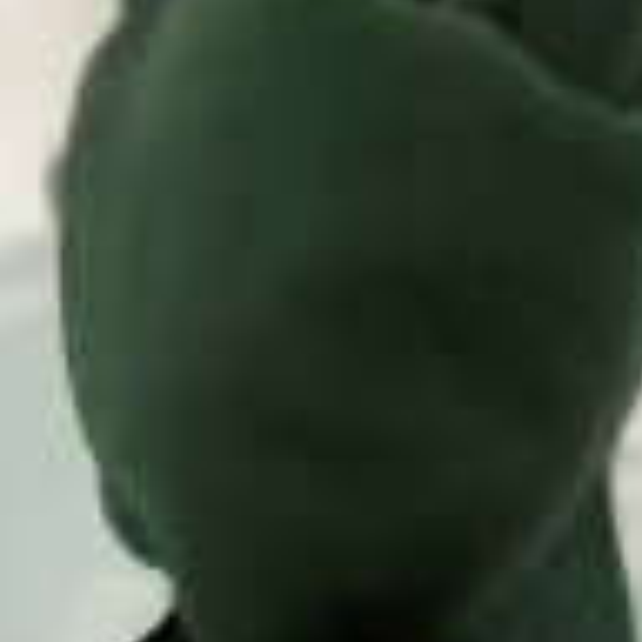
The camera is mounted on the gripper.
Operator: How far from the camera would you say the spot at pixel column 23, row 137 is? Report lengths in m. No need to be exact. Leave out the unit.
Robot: 0.46
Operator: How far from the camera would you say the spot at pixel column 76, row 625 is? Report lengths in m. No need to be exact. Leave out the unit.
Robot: 0.46
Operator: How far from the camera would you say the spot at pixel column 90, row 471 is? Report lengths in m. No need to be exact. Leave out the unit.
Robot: 0.46
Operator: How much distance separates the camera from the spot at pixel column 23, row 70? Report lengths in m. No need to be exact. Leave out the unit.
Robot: 0.46
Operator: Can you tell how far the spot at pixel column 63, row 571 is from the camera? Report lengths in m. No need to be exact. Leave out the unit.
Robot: 0.46
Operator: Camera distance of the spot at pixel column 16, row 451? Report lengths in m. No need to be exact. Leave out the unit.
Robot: 0.46
